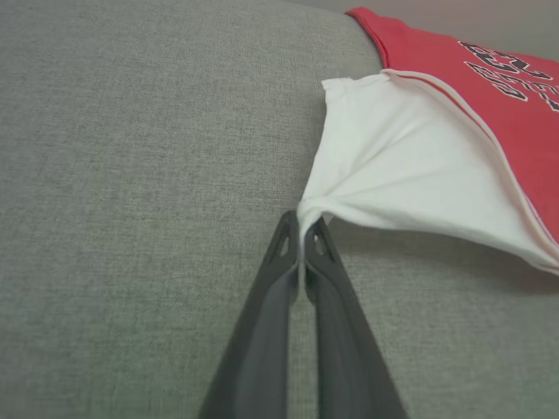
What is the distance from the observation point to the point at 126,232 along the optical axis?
4.71 inches

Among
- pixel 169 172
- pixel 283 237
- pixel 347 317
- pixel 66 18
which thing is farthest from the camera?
pixel 66 18

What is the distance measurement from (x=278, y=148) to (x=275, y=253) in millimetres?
82

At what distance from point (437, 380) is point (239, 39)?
0.762ft

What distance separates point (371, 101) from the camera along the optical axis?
0.16 m

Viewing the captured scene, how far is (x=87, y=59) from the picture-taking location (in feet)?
0.55

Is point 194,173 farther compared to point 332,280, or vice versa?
point 194,173

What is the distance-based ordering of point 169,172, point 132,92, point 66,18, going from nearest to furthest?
point 169,172
point 132,92
point 66,18

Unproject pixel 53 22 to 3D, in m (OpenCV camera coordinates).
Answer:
(-0.152, -0.125, 0.183)

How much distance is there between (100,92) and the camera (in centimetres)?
15.4

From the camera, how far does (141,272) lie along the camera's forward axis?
114 mm

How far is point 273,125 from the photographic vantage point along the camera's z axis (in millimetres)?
160

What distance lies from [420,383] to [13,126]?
21.7 cm

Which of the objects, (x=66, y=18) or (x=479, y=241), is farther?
(x=66, y=18)

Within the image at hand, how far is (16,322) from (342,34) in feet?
0.91

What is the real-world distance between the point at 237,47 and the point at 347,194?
144mm

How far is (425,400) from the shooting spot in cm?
10.8

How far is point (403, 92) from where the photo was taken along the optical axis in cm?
16.3

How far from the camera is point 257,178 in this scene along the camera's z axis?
141 millimetres

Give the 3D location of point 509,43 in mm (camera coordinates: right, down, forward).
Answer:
(433, -313, 489)

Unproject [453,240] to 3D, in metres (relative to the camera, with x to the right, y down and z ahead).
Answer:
(0.090, 0.016, 0.142)

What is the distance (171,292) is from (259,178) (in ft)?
0.21

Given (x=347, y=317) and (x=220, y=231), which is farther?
(x=220, y=231)
